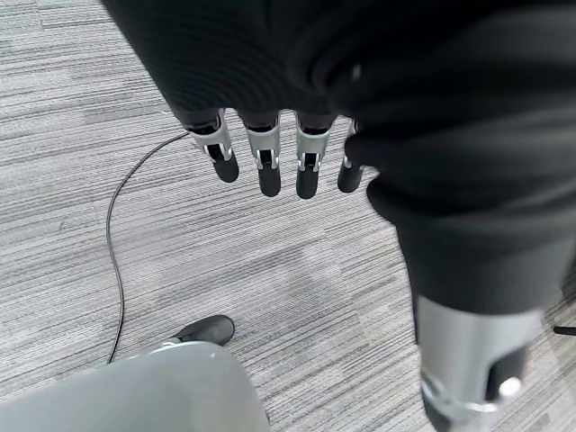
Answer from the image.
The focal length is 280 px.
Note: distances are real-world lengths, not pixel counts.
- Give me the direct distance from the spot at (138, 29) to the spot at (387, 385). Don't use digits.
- seven hundred fifty-eight millimetres
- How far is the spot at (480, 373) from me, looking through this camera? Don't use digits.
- seventy-eight millimetres
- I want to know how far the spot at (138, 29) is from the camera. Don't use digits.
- sixty-one millimetres
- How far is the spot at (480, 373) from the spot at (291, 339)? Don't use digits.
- five hundred sixty-six millimetres
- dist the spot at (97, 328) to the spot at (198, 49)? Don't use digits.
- six hundred twenty-two millimetres
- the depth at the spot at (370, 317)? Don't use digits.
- six hundred sixty-eight millimetres
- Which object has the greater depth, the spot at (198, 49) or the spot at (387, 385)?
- the spot at (387, 385)
